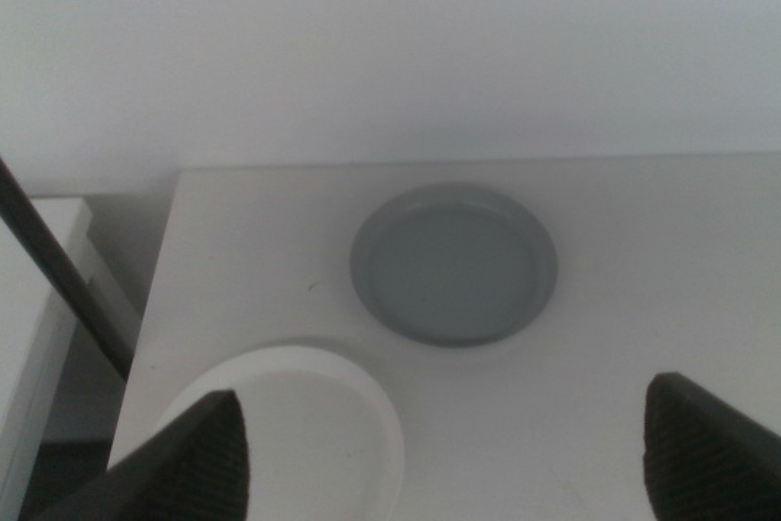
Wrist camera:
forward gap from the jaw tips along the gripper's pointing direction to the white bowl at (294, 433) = 12.7in.
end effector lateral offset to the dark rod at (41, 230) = 10.2in left.
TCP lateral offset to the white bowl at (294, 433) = 4.3in left.
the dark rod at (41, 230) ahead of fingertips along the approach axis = 12.2in.
